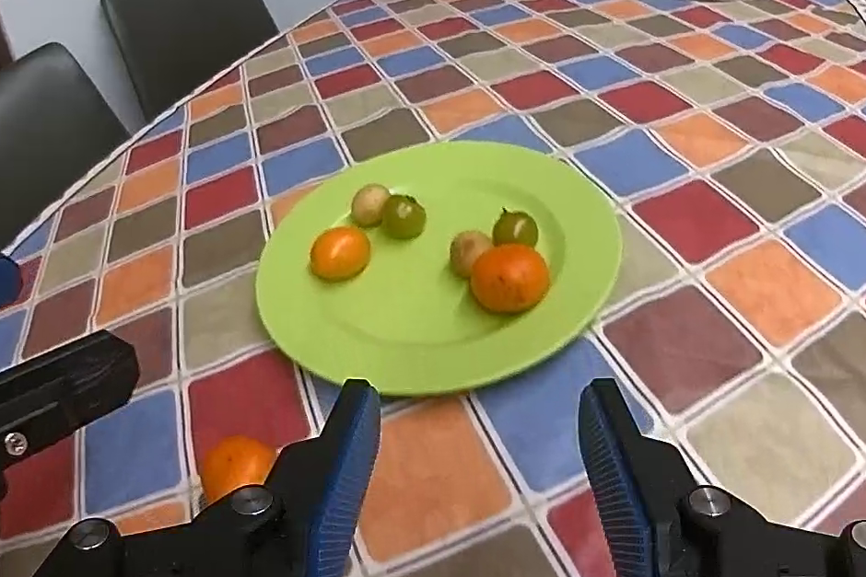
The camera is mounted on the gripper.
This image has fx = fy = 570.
Work out the camera-relative left/right, up/down and forward/back move that takes the green plate located at (406, 327) to the spot where the small orange located at (509, 276) is. (in cm) No need to be exact.
Answer:
right: 5, up: 3, back: 2
I need to know whether the small orange located at (509, 276) is narrow enough for fingers that open to 2 centimeters. Is it?
Answer:
Nope
